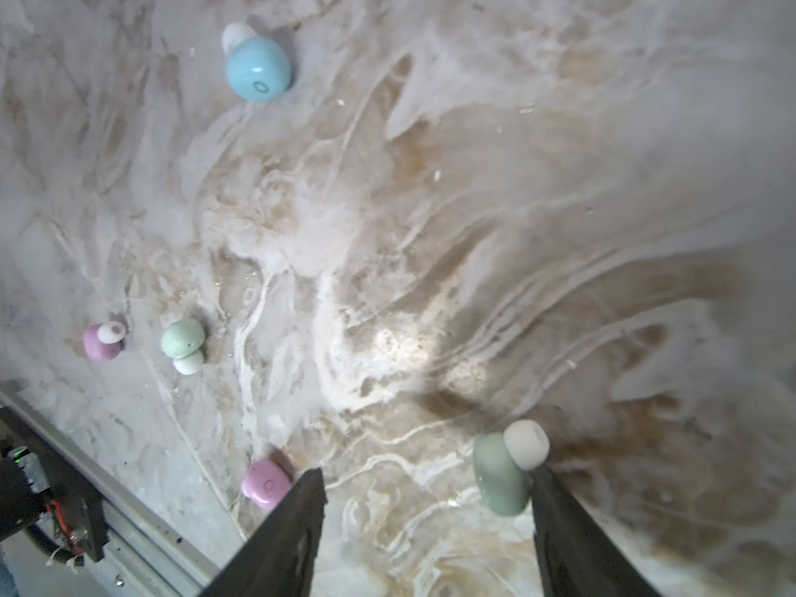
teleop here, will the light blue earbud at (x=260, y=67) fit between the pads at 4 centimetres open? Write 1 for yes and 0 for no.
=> 1
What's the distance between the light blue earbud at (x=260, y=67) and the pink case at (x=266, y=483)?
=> 152 millimetres
